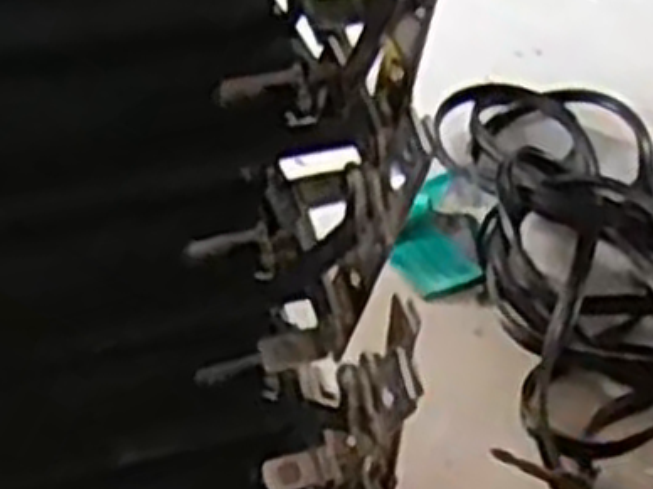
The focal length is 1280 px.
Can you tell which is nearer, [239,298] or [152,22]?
[152,22]

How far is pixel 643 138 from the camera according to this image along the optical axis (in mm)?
1357

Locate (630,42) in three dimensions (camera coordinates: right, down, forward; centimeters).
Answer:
(38.7, -25.7, 159.7)

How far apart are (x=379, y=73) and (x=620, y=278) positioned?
0.872 m

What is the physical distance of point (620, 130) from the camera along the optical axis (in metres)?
1.399

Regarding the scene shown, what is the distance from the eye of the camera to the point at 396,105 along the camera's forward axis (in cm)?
40.7

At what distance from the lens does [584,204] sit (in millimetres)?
1245

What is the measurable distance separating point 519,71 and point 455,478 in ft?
2.120

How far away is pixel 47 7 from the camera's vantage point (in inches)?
16.14

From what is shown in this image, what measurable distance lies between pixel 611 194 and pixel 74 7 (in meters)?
0.893

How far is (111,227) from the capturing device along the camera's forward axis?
0.467m

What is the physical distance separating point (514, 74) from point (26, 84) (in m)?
1.147

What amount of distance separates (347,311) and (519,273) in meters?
0.731

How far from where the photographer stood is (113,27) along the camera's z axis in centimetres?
43.0

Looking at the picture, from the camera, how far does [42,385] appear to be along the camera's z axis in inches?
19.12

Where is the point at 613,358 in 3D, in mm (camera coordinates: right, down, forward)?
(247, 98, 1098)

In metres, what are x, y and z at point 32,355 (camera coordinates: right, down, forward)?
(-0.107, 0.040, 0.476)

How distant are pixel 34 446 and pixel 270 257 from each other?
0.380 ft

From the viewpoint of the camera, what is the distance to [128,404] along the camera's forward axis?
0.508 meters
